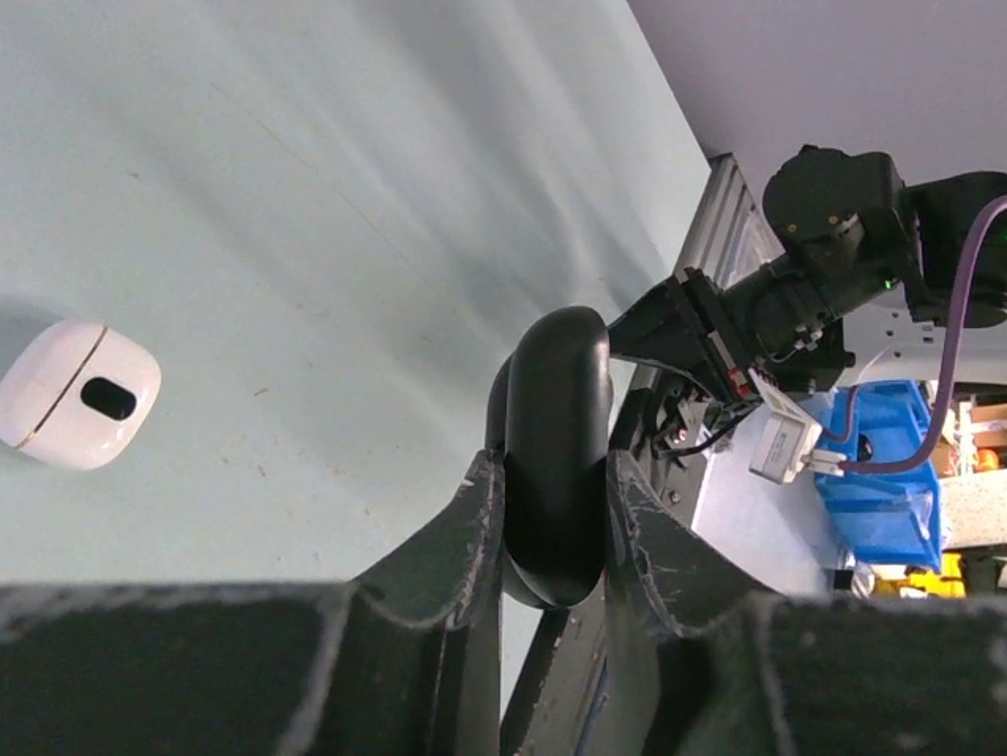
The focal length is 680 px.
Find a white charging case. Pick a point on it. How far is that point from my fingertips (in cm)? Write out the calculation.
Where the fingertips would meet: pixel (564, 467), depth ~ 14.9 cm
White charging case: pixel (76, 393), depth ~ 24.4 cm
Forward = object depth - fingertip depth = 24.4 - 14.9 = 9.5 cm
Right of the fingertips ~ -17.8 cm
Down from the fingertips ~ -1.4 cm
Distance = sqrt(forward**2 + right**2 + down**2) = sqrt(9.5**2 + (-17.8)**2 + (-1.4)**2) = 20.2 cm
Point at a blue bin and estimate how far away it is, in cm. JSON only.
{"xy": [884, 508], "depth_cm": 88.0}
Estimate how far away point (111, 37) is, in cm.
29.1
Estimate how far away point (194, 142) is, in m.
0.314
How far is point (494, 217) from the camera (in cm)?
47.6
